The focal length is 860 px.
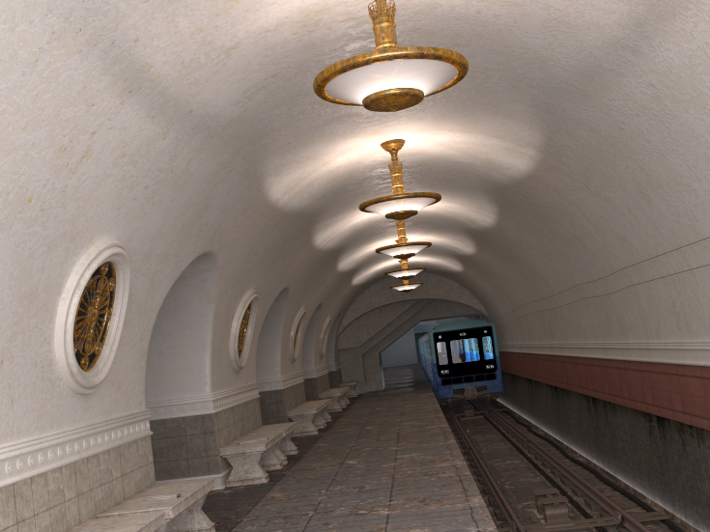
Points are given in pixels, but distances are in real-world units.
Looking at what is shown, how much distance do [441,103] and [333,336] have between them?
66.9ft

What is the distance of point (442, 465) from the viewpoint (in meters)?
10.6

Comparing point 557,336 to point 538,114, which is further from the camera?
point 557,336

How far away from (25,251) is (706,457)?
24.3 ft

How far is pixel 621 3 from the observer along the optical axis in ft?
18.5

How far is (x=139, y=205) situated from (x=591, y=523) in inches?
274

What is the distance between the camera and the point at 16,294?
5.50 meters

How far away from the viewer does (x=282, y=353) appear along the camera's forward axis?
56.6 ft

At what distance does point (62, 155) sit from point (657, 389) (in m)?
7.92

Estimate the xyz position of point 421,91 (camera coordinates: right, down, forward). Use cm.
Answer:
(42, -111, 548)

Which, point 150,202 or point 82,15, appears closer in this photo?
point 82,15

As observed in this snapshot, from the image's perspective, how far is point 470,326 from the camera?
27584 millimetres

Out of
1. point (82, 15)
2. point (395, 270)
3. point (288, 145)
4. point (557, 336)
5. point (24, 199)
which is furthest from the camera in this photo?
point (395, 270)

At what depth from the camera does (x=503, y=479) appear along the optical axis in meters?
15.8

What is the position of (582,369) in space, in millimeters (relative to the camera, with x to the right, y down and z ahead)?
(4028, 1835, 15139)

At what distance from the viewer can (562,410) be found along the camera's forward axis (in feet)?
60.0

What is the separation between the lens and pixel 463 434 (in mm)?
21595

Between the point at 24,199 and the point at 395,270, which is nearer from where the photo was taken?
the point at 24,199

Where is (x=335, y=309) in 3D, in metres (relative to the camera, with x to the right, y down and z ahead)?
(-0.58, 1.30, 25.59)

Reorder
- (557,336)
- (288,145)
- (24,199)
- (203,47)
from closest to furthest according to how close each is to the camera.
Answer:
(24,199), (203,47), (288,145), (557,336)

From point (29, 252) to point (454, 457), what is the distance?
7.16 m

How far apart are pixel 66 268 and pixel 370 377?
26.1 metres

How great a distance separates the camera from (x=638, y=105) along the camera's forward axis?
7.01 m
